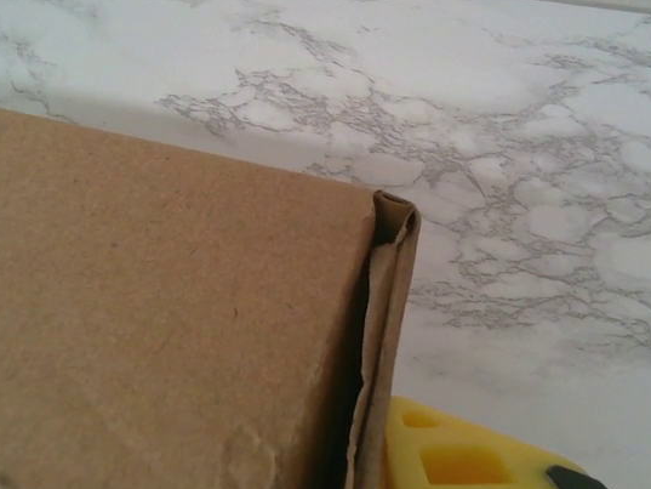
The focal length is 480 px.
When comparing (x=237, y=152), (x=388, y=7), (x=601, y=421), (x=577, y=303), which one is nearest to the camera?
(x=601, y=421)

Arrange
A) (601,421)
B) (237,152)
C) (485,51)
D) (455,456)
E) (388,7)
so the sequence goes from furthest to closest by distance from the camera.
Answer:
(388,7)
(485,51)
(237,152)
(601,421)
(455,456)

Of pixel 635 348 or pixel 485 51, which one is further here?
pixel 485 51

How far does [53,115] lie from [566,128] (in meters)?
0.322

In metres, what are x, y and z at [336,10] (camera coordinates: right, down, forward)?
(0.008, -0.175, 0.351)

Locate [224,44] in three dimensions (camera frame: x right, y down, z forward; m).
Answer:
(-0.072, -0.143, 0.338)

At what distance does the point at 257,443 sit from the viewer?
6.3 centimetres

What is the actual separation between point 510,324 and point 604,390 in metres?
0.045

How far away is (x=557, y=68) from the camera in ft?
0.996

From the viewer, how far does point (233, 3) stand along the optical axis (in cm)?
36.5

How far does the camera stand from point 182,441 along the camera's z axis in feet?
0.200

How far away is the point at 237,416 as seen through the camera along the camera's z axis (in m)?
0.064

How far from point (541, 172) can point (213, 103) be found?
0.204 metres

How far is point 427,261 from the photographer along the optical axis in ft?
0.778

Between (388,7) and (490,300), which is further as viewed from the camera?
(388,7)

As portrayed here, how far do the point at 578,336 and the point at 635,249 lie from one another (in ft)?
0.196

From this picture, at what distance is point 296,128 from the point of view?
29.1cm

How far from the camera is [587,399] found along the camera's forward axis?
0.198 meters

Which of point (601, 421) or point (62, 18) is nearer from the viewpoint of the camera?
point (601, 421)

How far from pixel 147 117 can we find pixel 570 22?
297mm

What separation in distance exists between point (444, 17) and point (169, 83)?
0.200 m

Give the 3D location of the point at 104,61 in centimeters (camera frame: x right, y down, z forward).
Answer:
(-15.7, -13.0, 33.7)

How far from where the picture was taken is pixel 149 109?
30.8cm
